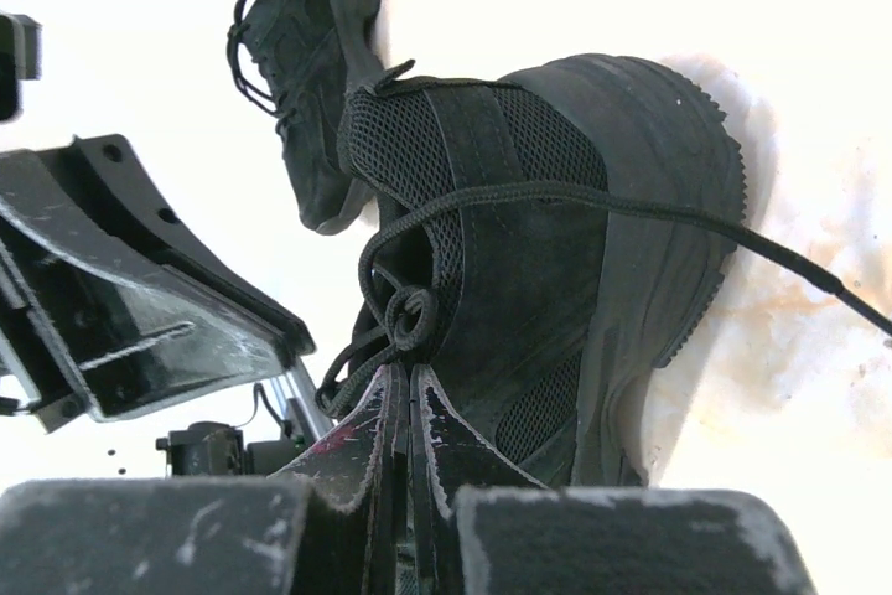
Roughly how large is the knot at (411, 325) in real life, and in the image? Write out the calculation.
Physical span ≈ 1.9 cm
Edges: (411, 286), (411, 350)
Span in the image = 350 − 286 = 64 px
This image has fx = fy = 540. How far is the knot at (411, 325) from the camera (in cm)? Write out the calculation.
Distance = focal length × physical span ÷ span in the image = 540 × 1.9 ÷ 64 = 16.0 cm
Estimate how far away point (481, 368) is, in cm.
15.4
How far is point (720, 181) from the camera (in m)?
0.155
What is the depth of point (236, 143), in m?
0.733
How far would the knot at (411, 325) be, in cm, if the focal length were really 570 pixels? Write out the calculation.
Distance = focal length × physical span ÷ span in the image = 570 × 1.9 ÷ 64 = 16.9 cm
